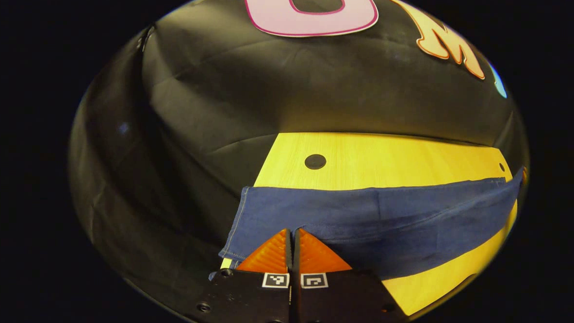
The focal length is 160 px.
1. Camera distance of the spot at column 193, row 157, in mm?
540 millimetres from the camera.
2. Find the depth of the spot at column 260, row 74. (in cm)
Looks like 29.9 centimetres.
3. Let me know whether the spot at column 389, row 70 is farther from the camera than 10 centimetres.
Yes.
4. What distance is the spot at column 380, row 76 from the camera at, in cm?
That's 23.5 centimetres.
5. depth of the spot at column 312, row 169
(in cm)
Somewhere near 35.6 centimetres.
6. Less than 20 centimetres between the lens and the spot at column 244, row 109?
No.
